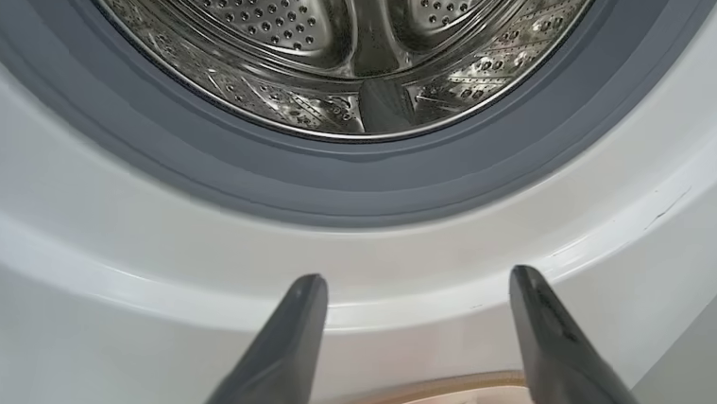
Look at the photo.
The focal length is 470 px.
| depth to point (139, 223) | 26.6 cm. |
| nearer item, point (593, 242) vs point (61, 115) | Point (61, 115). |
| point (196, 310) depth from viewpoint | 29.7 cm. |
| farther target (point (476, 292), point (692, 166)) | Point (476, 292). |
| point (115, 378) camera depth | 32.9 cm. |
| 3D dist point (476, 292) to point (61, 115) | 25.2 cm. |
